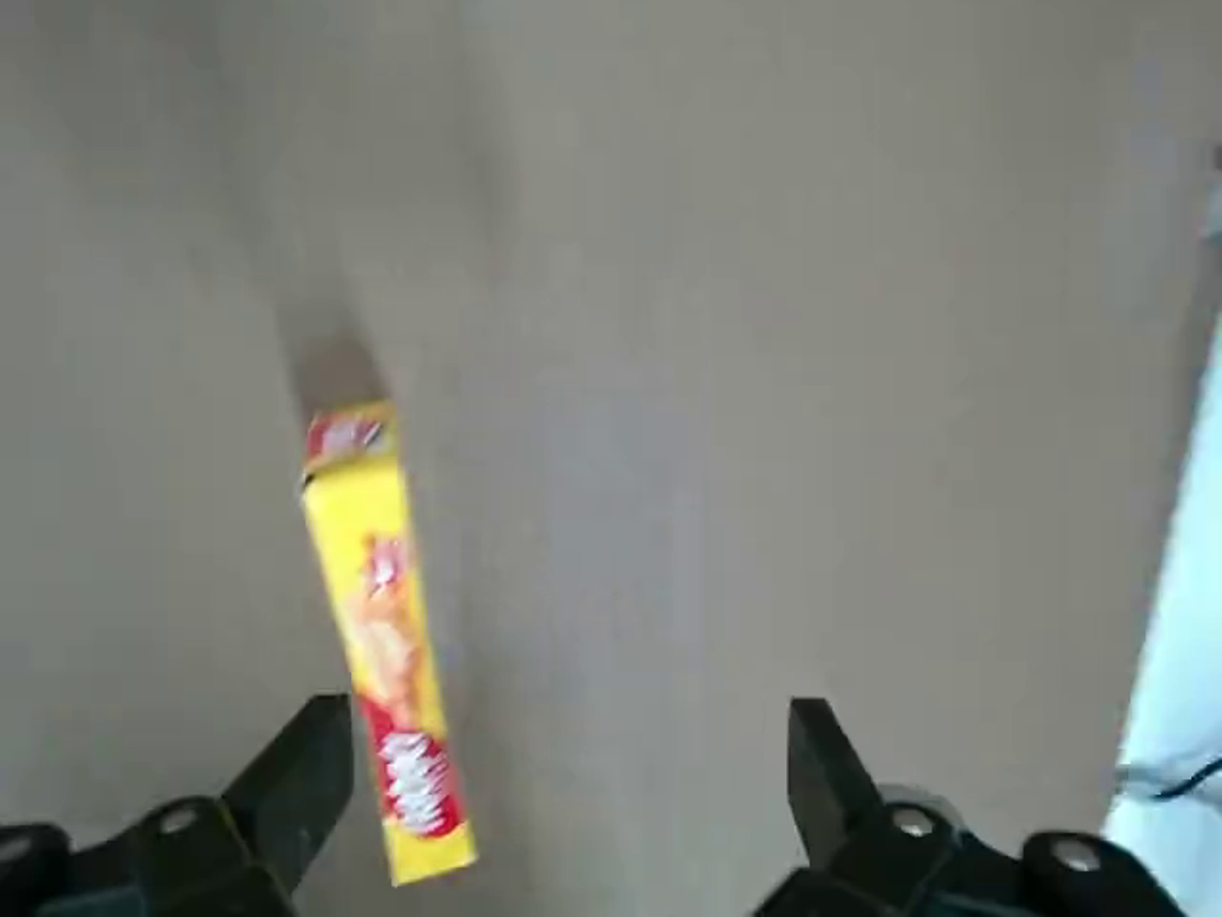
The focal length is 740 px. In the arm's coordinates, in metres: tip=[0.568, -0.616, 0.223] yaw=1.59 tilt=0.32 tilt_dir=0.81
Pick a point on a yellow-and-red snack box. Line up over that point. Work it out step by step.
Yellow-and-red snack box: at (354, 482)
Spot straight below the gripper: (497, 418)
Offset right in the image ≈ -0.058 m
Offset up in the image ≈ 0.005 m (measured parallel to the ground, though from here the point appears below the landing spot)
Image right, in the arm's axes = (cos(yaw), sin(yaw)) = (cos(1.59), sin(1.59)) = (-0.019, 1.000)
Image up, in the arm's axes = (-sin(yaw), cos(yaw)) = (-1.000, -0.019)
Move = offset right * image right + offset up * image up = -0.058 * (-0.019, 1.000) + 0.005 * (-1.000, -0.019) = (-0.004, -0.058) m
New position = tip + move = (0.568, -0.616) + (-0.004, -0.058) = (0.564, -0.674) m
Length of the move = sqrt((-0.004)^2 + (-0.058)^2) = 0.058 m
Lined up before moving (within 0.02 m)? 0.058 >= 0.02, so no
